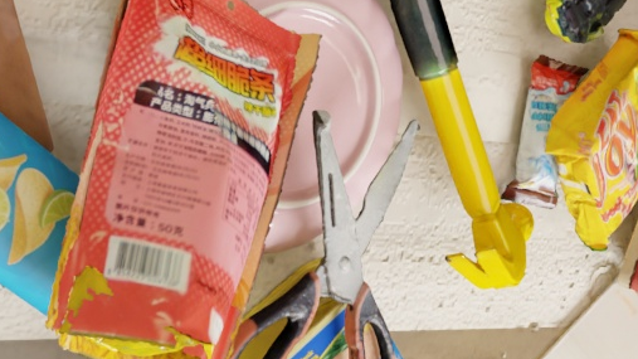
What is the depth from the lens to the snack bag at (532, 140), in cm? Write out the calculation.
Opposite edges: (559, 60), (526, 205)
True size parallel to the image plane ≈ 10.3 cm
Size in the image = √((559 − 526)² + (205 − 60)²) = 149 px
Focal length ≈ 1150 px
Depth = focal length × true size ÷ size in the image = 1150 × 10.3 ÷ 149 = 79.5 cm
